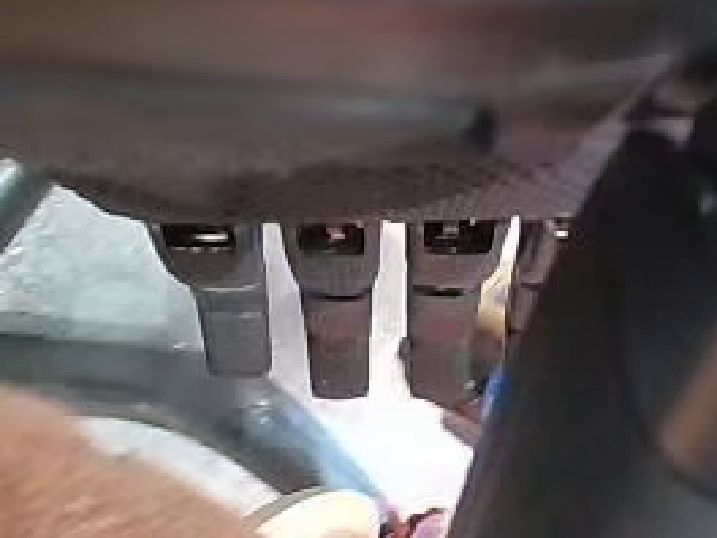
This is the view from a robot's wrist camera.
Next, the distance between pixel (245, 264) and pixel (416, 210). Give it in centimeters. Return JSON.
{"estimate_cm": 5.4}
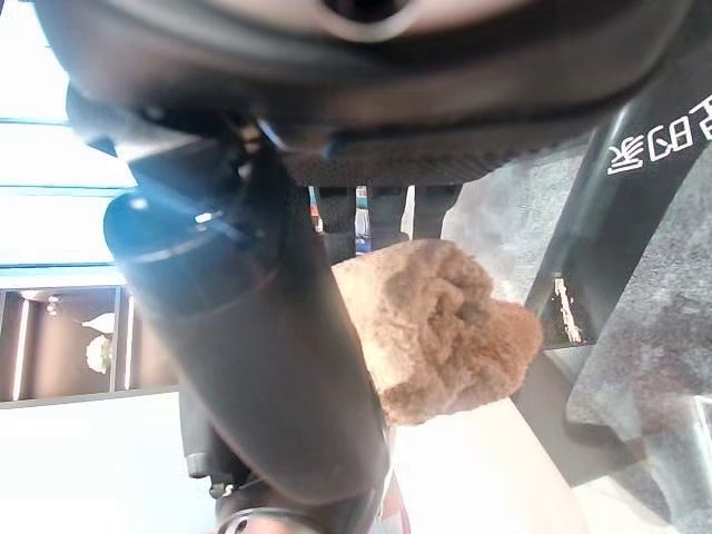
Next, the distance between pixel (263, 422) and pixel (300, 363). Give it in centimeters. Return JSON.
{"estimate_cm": 1.6}
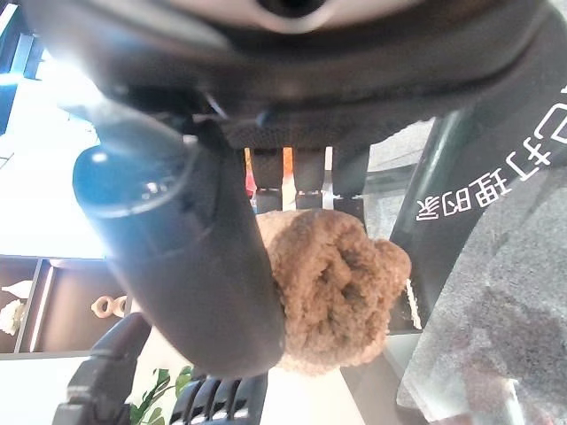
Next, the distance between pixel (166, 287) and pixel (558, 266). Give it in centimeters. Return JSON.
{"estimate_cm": 27.9}
